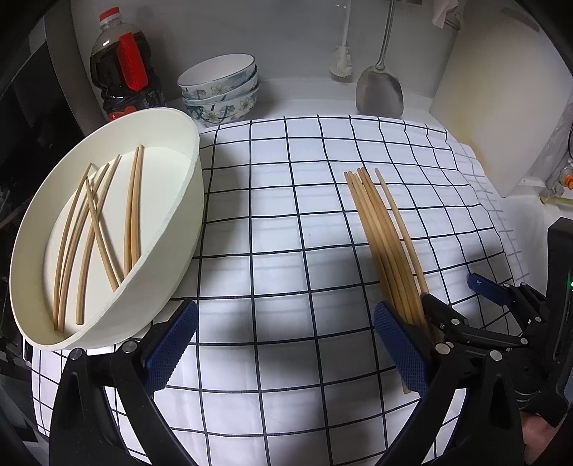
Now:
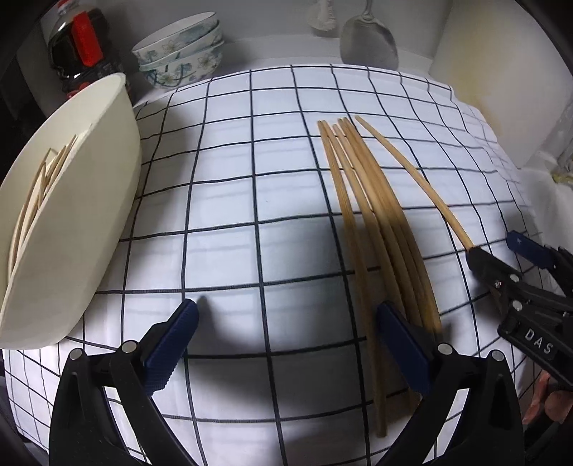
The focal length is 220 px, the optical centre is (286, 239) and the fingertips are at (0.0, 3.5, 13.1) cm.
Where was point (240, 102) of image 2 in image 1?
[279, 148]
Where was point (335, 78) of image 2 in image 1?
[353, 129]
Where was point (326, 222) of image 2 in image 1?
[350, 250]
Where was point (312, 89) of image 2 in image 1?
[335, 140]
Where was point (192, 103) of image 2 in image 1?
[237, 144]
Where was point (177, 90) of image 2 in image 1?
[219, 127]
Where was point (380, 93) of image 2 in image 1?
[387, 141]
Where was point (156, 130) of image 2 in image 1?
[207, 164]
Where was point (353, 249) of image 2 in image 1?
[368, 268]
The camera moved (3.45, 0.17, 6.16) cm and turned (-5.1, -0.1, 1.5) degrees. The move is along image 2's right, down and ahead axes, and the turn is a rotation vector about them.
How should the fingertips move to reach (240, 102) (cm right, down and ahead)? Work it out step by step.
In image 1: (279, 148)
Lens distortion: too large to triangulate
Estimated depth ≈ 18.8 cm
Right of the camera ≈ -4.6 cm
Down from the camera ≈ -13.8 cm
Offset = (right, down, depth) − fingertips = (-4.6, -13.8, 18.8) − (0.0, 3.5, 13.1) = (-4.6, -17.3, 5.7) cm
Between the fingers? no
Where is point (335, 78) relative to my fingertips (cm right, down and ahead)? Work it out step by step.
In image 1: (353, 129)
Lens distortion: too large to triangulate
Estimated depth ≈ 19.7 cm
Right of the camera ≈ 5.6 cm
Down from the camera ≈ -18.3 cm
Offset = (right, down, depth) − fingertips = (5.6, -18.3, 19.7) − (0.0, 3.5, 13.1) = (5.6, -21.8, 6.6) cm
Between the fingers? no
